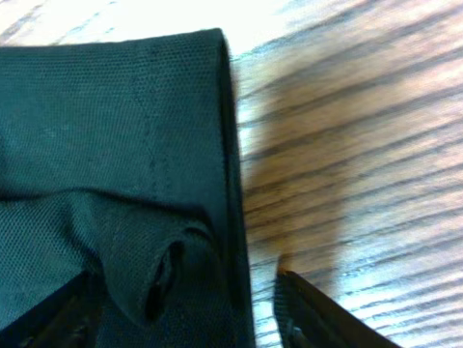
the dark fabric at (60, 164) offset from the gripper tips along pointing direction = 1.4 centimeters
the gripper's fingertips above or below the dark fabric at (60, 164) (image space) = below
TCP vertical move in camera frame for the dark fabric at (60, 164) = up
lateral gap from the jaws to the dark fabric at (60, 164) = 3.8 centimeters left
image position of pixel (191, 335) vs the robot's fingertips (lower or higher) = lower
